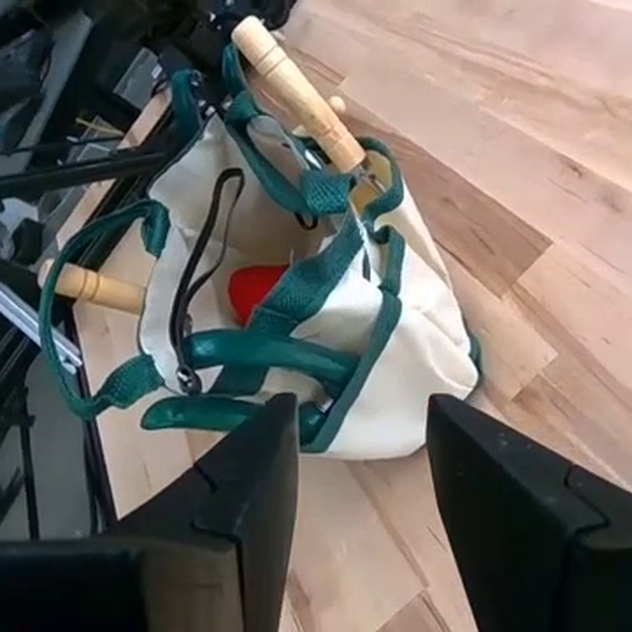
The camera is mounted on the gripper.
To line the gripper up with the wooden handle at pixel column 255, row 41, it needs to move 4.3 cm left.
Seen from the camera, the bag at pixel column 351, row 341 lies at a depth of 23.7 cm.
Measured from the camera, the wooden handle at pixel column 255, row 41 is 28.5 cm away.
